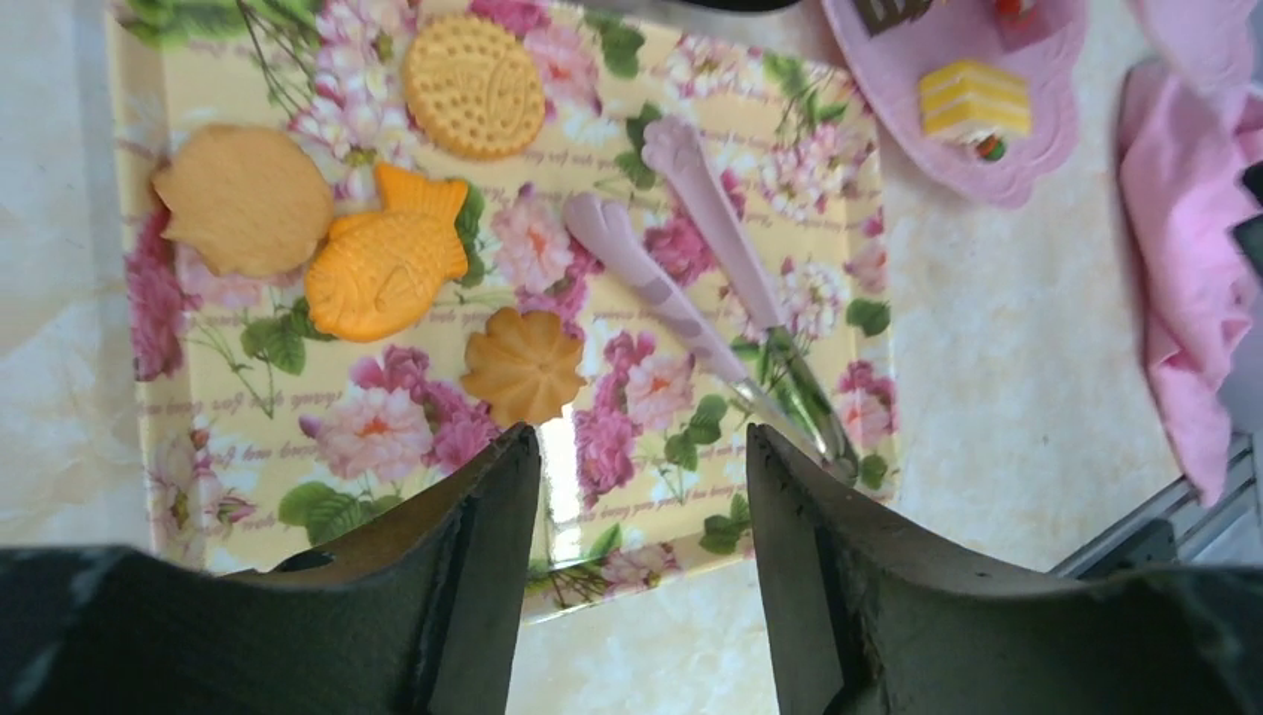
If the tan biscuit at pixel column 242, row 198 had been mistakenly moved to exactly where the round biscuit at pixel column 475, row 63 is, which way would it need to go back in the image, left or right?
left

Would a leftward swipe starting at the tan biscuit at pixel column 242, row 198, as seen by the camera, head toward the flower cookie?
no

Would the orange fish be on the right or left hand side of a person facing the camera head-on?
right

